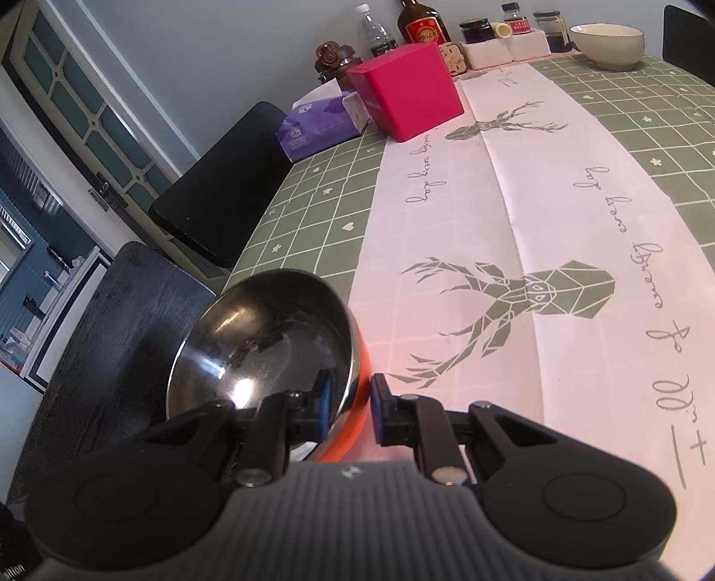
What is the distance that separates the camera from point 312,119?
1.681 feet

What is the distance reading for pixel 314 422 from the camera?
0.297 ft

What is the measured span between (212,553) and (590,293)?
0.732 feet

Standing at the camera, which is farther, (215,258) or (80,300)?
(80,300)

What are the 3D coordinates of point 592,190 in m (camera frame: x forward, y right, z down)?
(0.219, 0.204, -0.095)

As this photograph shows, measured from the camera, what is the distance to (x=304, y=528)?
43 mm

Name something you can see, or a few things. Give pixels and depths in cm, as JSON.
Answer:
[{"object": "white deer runner", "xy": [514, 250], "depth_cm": 22.4}]

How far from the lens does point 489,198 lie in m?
0.273

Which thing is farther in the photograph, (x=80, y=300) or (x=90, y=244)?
(x=90, y=244)

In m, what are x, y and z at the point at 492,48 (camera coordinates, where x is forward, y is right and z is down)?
(0.485, 0.281, -0.509)

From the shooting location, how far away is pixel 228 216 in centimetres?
48.5

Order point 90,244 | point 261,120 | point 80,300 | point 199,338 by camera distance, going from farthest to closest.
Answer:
point 90,244 > point 80,300 > point 261,120 > point 199,338

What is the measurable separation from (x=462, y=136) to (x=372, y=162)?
127 millimetres

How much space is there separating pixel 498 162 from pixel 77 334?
49.4 cm

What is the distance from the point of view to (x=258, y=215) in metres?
0.519

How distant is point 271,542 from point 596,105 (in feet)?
1.650

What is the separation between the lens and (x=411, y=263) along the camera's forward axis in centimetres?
26.8

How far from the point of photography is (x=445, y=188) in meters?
0.313
